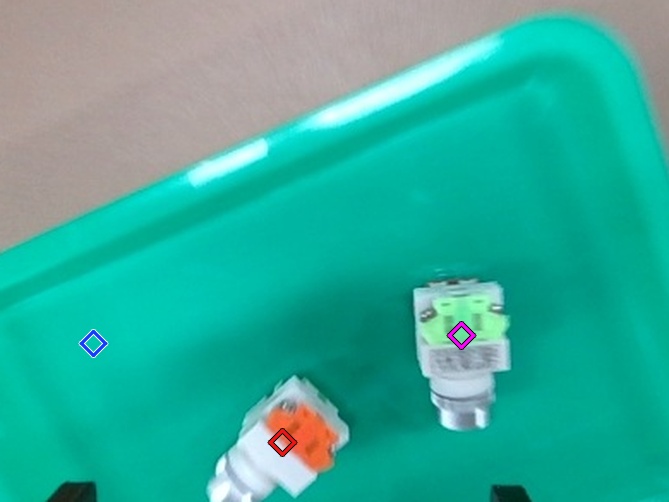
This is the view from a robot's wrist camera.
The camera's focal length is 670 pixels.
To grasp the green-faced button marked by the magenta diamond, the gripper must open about 3.9 centimeters.
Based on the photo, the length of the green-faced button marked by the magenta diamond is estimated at 6.5 centimeters.
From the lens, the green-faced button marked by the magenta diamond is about 27.8 centimeters away.
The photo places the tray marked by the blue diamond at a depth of 31.0 centimeters.
